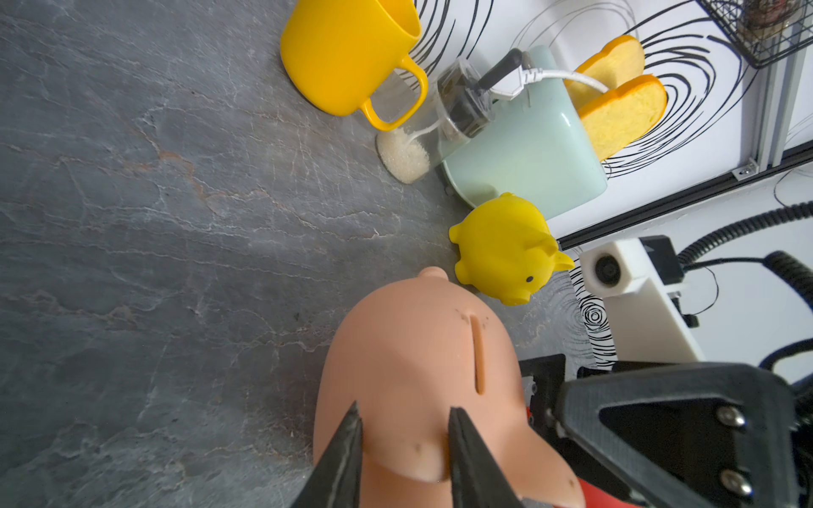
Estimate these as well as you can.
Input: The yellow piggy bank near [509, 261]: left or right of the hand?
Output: right
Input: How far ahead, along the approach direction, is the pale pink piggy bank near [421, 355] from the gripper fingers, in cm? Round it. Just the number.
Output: 2
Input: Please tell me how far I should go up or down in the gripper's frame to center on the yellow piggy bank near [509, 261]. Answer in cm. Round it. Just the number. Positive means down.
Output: 5
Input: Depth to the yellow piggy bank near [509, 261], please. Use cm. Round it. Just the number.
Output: 29
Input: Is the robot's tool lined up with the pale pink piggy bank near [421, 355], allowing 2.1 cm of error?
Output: Yep
